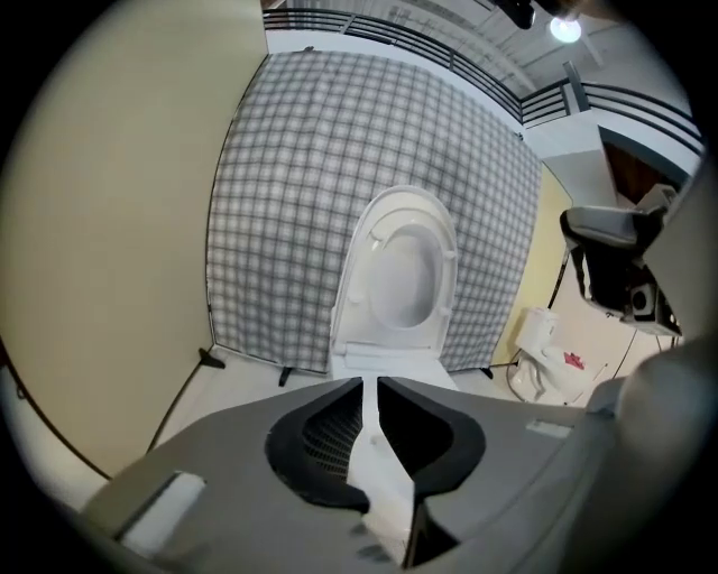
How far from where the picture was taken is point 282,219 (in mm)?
637

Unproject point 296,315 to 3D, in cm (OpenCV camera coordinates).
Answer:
(-30.5, 12.2, 75.0)

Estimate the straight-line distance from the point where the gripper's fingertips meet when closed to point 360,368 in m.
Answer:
0.365

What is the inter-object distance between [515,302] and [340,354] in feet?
4.327

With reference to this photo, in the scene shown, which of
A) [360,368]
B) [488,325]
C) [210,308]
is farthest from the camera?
[488,325]

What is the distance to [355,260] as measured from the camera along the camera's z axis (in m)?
0.439

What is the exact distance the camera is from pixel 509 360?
1204 mm

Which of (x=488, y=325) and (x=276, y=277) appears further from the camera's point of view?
(x=488, y=325)

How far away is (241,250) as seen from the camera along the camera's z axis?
2.176ft

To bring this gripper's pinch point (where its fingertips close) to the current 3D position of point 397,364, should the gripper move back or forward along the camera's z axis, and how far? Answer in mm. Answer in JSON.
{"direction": "forward", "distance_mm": 365}

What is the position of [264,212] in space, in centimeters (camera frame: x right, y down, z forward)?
(-41.8, -32.8, 62.5)

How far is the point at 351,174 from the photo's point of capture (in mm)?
607

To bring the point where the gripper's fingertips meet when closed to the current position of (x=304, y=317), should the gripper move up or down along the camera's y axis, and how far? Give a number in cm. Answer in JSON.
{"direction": "down", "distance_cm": 8.0}

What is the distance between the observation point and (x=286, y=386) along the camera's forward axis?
74.1cm

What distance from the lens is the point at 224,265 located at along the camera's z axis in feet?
2.225

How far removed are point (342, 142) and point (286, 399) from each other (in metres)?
0.828

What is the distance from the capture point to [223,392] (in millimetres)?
576

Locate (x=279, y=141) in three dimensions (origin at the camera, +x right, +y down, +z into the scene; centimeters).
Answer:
(-35.5, -63.5, 54.7)

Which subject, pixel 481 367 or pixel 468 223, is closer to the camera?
pixel 468 223

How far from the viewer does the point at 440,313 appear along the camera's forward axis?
51.6 centimetres

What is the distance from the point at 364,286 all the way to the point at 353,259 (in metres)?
0.077

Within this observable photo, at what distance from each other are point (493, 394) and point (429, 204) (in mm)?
1285

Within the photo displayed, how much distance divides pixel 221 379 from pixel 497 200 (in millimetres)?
1728

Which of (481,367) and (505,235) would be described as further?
(481,367)

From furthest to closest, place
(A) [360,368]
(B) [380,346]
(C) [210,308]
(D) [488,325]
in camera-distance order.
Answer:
(D) [488,325] → (C) [210,308] → (B) [380,346] → (A) [360,368]

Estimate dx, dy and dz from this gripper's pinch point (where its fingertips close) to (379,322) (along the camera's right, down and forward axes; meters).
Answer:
(0.041, 0.042, 0.368)

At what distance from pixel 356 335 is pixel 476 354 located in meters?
1.064
